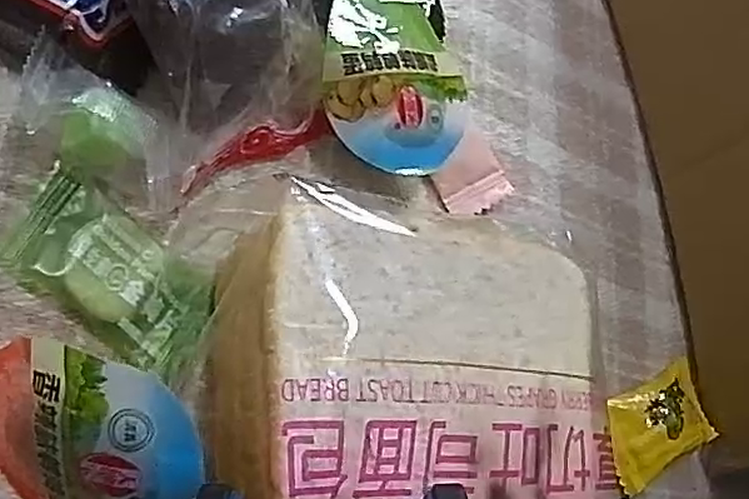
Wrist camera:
For a narrow frame that holds only half the photo, right or left, which half should go in so the yellow packet at (657, 424) is included? right
If someone named the wrong side of the small green packet at (80, 249) for the yellow packet at (657, 424) from the camera's view, which side would a correction say: left or right? right
If the photo is cropped starting at the lower edge, would the yellow packet at (657, 424) be removed before the small green packet at (80, 249)? yes
